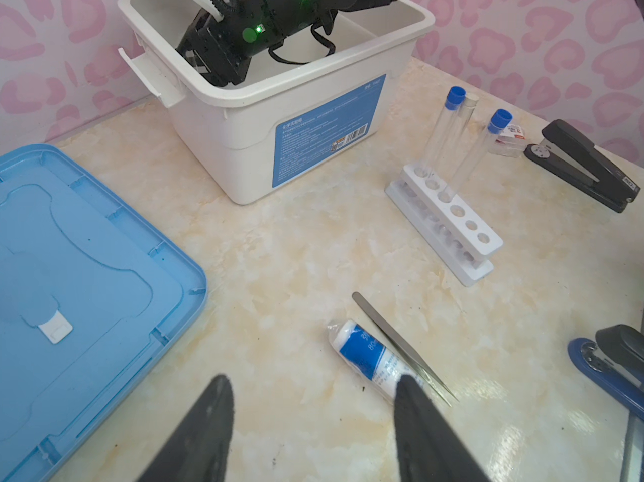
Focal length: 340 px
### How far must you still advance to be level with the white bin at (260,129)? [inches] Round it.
11 in

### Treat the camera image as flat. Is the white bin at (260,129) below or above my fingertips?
Above

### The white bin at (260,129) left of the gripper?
Yes

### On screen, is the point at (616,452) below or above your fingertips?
Below

